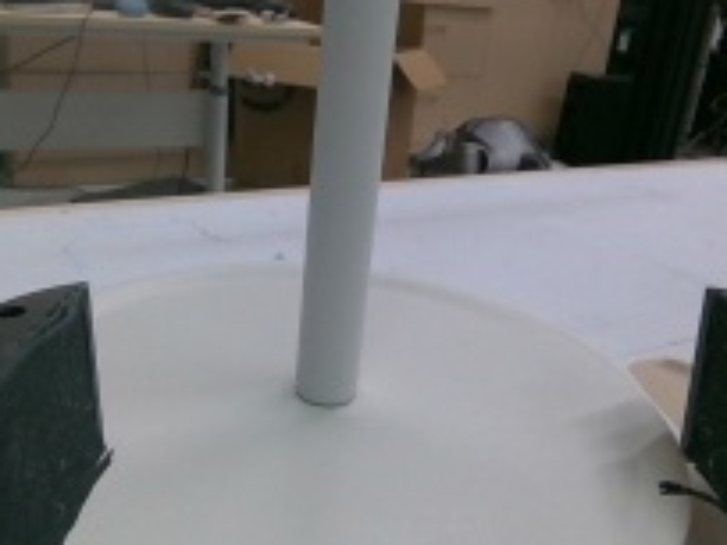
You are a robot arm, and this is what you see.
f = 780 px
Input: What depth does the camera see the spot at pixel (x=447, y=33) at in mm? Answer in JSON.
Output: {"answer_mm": 3119}
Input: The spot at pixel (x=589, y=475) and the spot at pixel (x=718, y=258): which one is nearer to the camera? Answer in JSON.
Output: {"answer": "spot at pixel (x=589, y=475)"}
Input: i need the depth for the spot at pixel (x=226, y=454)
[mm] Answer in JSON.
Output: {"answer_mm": 204}
